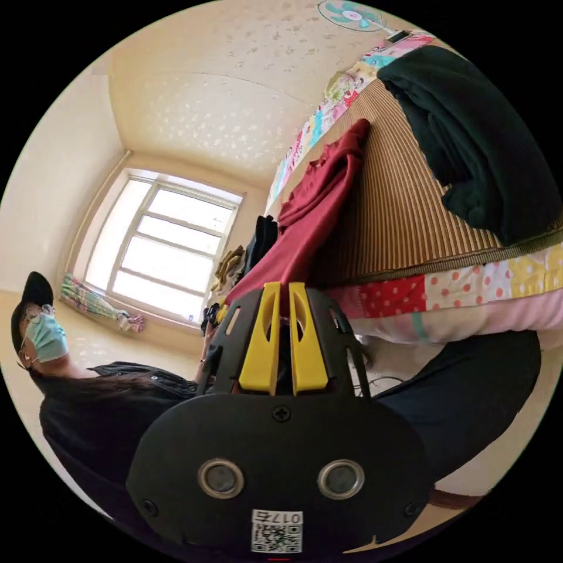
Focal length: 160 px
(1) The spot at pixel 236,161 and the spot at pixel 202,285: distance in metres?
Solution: 1.75
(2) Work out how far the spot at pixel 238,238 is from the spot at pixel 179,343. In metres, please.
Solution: 1.63
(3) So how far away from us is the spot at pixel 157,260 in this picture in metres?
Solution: 1.91
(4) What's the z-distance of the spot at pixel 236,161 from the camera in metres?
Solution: 1.80
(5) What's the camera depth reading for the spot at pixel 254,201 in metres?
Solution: 2.13
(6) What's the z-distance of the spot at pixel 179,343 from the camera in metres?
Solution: 1.93
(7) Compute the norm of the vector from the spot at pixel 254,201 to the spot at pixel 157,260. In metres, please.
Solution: 1.60
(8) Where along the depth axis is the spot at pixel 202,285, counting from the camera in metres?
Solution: 2.08
